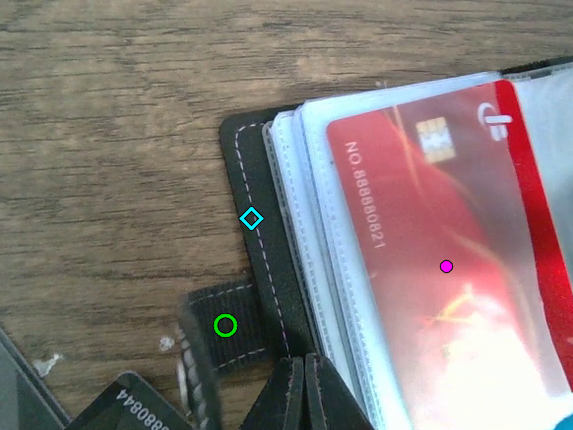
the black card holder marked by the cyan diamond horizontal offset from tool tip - left by 1.3 cm
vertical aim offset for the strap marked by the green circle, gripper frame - up by 1.2 cm
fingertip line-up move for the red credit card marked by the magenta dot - right by 3.5 cm and up by 2.5 cm
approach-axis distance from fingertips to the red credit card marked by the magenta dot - 1.3 cm
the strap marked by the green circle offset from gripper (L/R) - left by 2.0 cm
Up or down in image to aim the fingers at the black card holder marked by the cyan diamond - up
